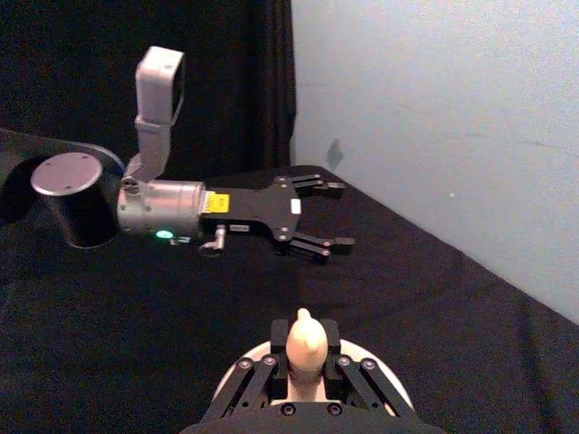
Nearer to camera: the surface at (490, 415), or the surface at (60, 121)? the surface at (490, 415)
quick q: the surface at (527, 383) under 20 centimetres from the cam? no
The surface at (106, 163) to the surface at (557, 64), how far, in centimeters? 47.4 centimetres
